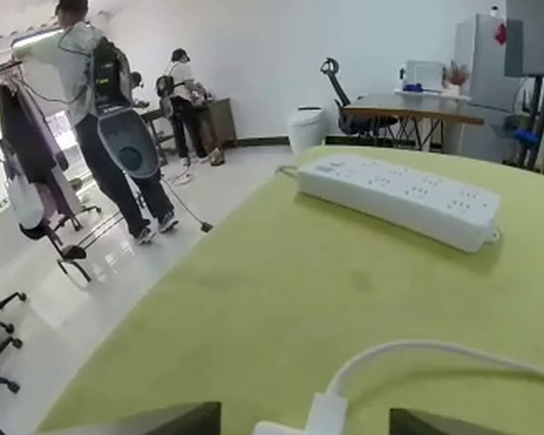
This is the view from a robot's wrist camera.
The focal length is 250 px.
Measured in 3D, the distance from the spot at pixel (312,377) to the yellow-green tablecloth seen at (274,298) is 67 mm.
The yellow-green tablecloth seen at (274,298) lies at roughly 171 mm from the camera.
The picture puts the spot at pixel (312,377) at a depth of 114 mm.
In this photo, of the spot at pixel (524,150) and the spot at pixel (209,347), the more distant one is the spot at pixel (524,150).
